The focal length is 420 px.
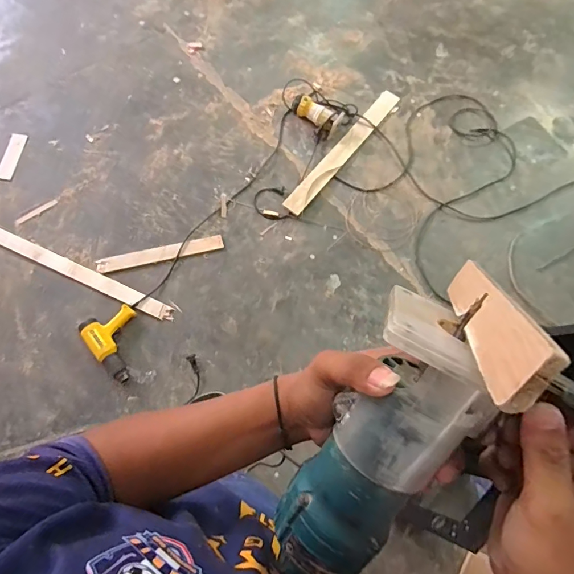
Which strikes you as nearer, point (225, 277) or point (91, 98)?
point (225, 277)

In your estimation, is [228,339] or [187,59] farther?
[187,59]

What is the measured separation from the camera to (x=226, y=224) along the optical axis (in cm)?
163.5

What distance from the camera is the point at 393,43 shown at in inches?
88.35

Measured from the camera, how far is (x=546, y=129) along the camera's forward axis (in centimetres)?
210.8

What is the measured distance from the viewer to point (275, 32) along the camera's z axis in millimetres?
2113

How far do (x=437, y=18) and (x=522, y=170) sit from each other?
39.71 inches

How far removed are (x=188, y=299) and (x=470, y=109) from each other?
1564mm

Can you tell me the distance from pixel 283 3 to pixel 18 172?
1612mm

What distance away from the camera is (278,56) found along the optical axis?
205.3cm

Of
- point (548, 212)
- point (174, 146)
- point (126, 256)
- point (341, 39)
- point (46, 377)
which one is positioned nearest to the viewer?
point (46, 377)

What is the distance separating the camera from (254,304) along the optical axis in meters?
1.521

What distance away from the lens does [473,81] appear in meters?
2.221

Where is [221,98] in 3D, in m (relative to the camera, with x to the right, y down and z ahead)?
(-0.313, -0.848, 1.890)

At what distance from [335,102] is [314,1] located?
2.534ft

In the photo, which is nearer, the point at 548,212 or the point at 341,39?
the point at 548,212

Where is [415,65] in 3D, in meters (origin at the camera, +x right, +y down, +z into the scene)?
(0.602, -1.082, 2.196)

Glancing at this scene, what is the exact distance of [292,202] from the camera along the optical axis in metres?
1.692

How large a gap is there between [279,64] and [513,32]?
1.224m

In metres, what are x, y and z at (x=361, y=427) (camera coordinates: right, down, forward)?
(0.046, 0.092, 0.278)

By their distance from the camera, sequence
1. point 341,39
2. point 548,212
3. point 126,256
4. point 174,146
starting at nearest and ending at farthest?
point 126,256
point 174,146
point 548,212
point 341,39

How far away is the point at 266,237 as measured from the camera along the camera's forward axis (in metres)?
1.632
